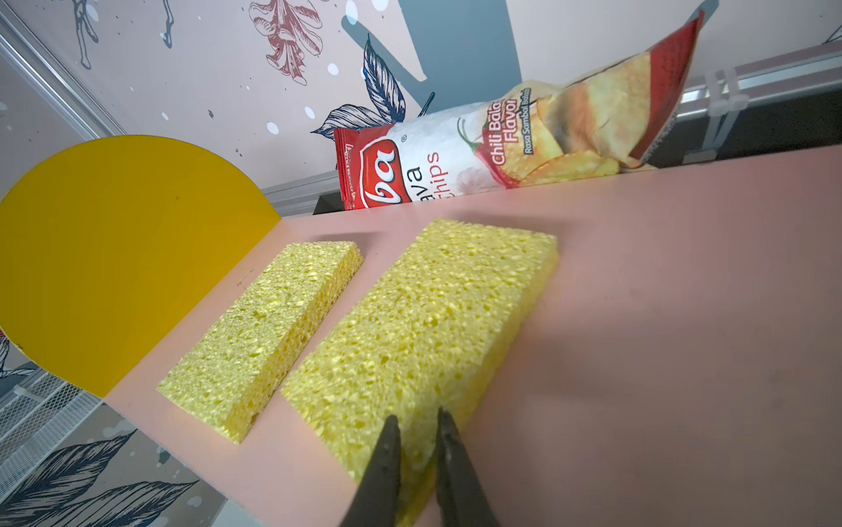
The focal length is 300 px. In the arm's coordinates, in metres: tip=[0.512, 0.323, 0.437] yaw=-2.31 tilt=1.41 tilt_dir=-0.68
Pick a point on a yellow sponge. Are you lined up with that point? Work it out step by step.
Yellow sponge: at (223, 381)
Spot straight below the gripper: (421, 436)
Gap right in the picture ≈ -0.109 m
Gap up in the picture ≈ 0.044 m
Picture right, in the arm's axes = (cos(yaw), sin(yaw)) = (cos(-2.31), sin(-2.31)) = (-0.674, -0.739)
Picture up, in the arm's axes = (-sin(yaw), cos(yaw)) = (0.739, -0.674)
Move = gap right × picture right + gap up × picture up = -0.109 × (-0.674, -0.739) + 0.044 × (0.739, -0.674) = (0.106, 0.051) m
Target = tip + move = (0.512, 0.323) + (0.106, 0.051) = (0.618, 0.374) m
Distance to move = √(0.106² + 0.051²) = 0.118 m
Lined up (within 0.02 m)? 0.118 ≥ 0.02, so no
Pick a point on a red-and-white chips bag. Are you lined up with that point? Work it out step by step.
Red-and-white chips bag: at (586, 128)
Spot straight below the gripper: (421, 436)
Gap right in the picture ≈ 0.106 m
Gap up in the picture ≈ 0.123 m
Picture right, in the arm's axes = (cos(yaw), sin(yaw)) = (cos(-2.31), sin(-2.31)) = (-0.674, -0.739)
Picture up, in the arm's axes = (-sin(yaw), cos(yaw)) = (0.739, -0.674)
Move = gap right × picture right + gap up × picture up = 0.106 × (-0.674, -0.739) + 0.123 × (0.739, -0.674) = (0.019, -0.161) m
Target = tip + move = (0.512, 0.323) + (0.019, -0.161) = (0.531, 0.162) m
Distance to move = √(0.019² + (-0.161)²) = 0.162 m
Lined up (within 0.02 m)? 0.162 ≥ 0.02, so no
